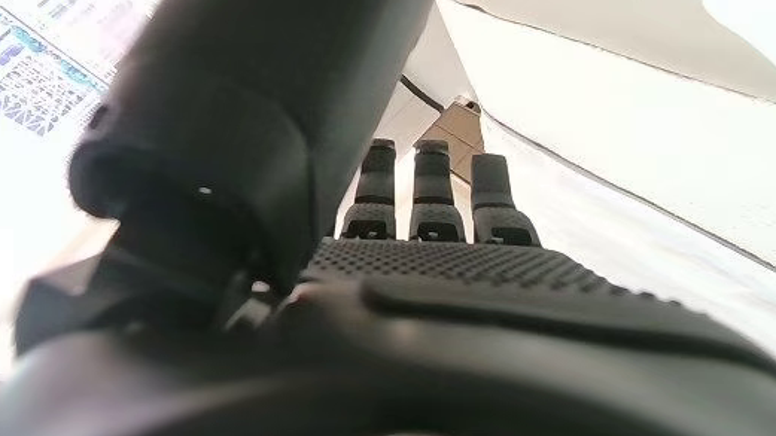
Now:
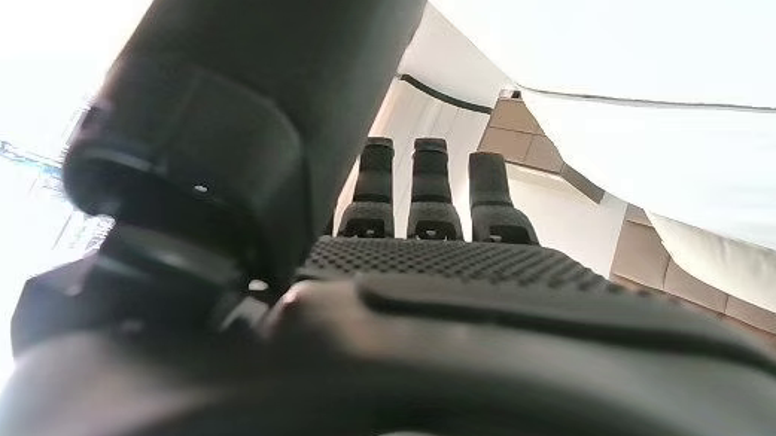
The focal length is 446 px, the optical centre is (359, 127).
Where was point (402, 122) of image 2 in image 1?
hidden
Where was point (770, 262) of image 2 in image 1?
hidden
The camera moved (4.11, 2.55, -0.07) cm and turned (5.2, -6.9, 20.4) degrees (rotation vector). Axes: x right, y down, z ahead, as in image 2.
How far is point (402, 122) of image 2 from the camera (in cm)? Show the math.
In image 1: hidden, so can't triangulate
Estimated depth ≈ 334.3 cm
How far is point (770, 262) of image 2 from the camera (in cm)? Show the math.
In image 1: hidden, so can't triangulate
Estimated depth ≈ 133.0 cm
